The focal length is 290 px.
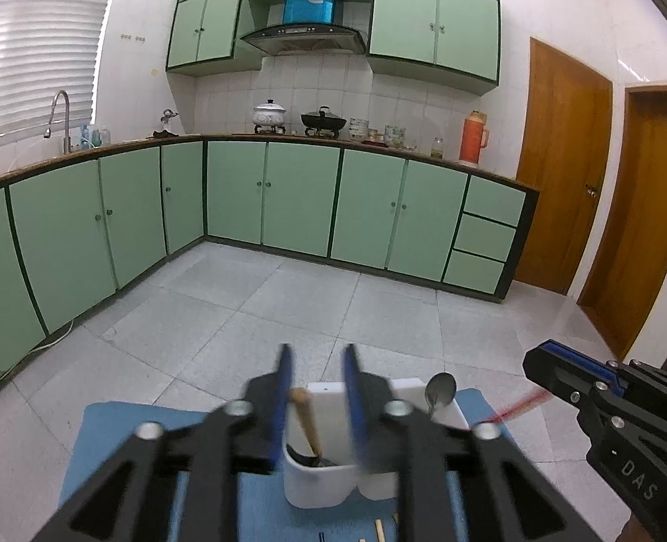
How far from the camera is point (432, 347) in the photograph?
126.8cm

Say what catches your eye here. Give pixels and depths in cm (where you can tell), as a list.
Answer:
- white holder [316, 488]: 17.9 cm
- wooden-handled utensil [307, 422]

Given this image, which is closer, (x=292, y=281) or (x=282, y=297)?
(x=282, y=297)

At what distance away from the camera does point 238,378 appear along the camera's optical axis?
0.965 metres

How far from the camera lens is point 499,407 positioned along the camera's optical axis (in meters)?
0.954

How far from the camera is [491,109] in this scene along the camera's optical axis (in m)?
1.680

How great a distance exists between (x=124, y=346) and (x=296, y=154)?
4.483 feet

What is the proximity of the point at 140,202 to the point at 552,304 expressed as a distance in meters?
2.890

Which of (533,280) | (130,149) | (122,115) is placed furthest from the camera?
(533,280)

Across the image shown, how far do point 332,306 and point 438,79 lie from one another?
5.371 feet

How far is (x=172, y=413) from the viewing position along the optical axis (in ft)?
0.948

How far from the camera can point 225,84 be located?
2.007m

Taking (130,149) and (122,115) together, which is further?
(122,115)

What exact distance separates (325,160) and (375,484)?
162.5 centimetres

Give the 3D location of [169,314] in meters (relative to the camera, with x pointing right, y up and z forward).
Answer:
(-0.769, -0.201, 1.217)

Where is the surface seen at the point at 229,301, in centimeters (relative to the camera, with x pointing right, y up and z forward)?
(-51.6, -15.1, 138.8)

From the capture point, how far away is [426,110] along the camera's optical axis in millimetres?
1814

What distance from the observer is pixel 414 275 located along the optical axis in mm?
1776
